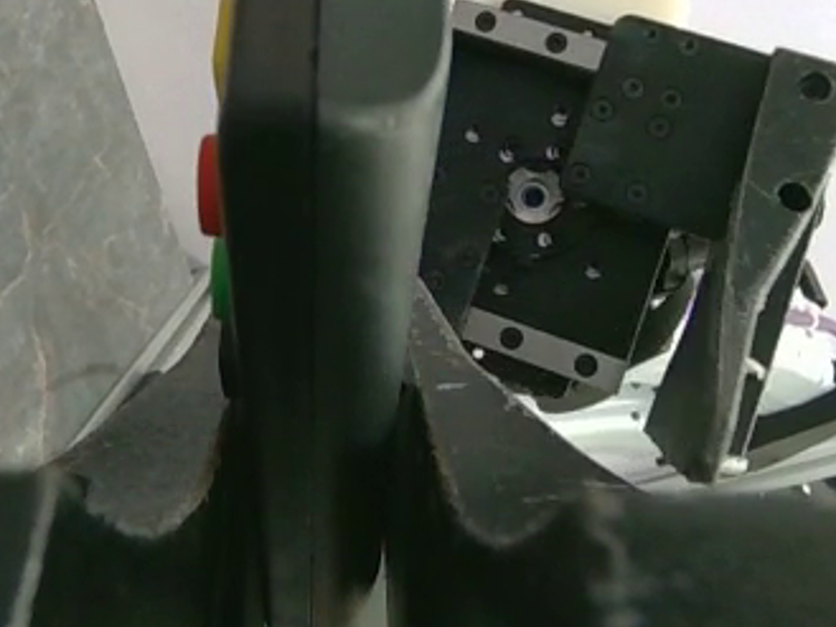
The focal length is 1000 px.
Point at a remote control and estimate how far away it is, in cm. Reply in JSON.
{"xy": [326, 143], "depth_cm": 5.6}
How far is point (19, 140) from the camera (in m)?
0.563
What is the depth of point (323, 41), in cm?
5.9
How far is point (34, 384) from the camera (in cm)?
49.7
